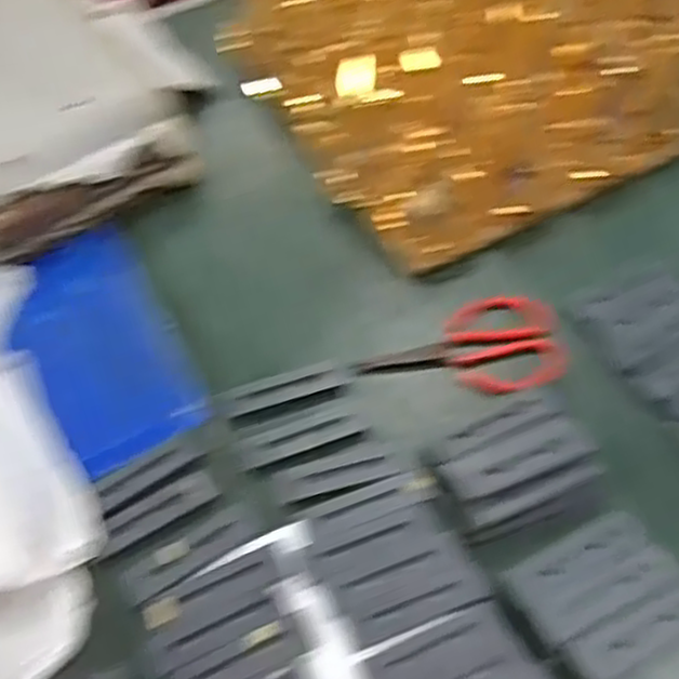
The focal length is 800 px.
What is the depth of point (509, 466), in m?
0.633
